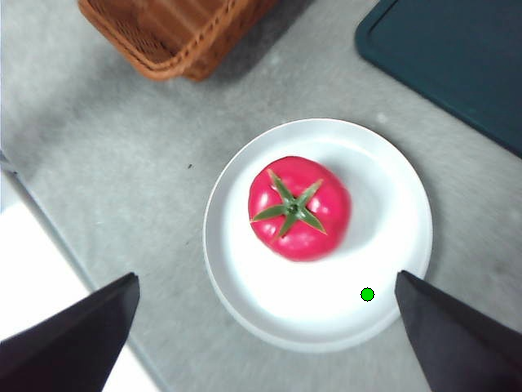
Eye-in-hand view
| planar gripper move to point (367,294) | Right 3 in / down 4 in |
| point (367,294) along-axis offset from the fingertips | 5 in |
